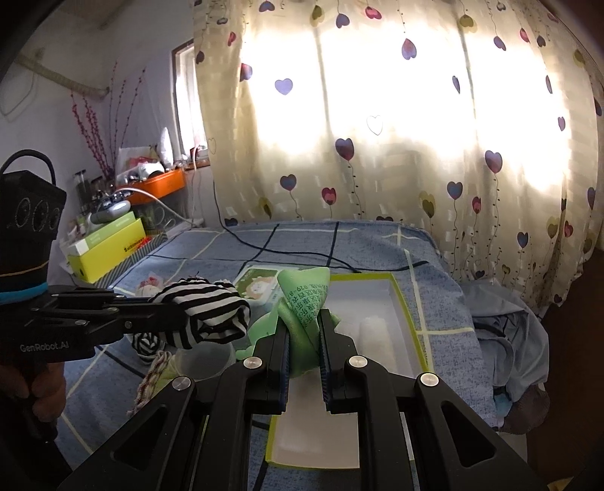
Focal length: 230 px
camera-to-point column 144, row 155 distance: 69.5 centimetres
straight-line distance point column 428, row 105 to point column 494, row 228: 41.0 centimetres
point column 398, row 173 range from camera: 54.4 centimetres
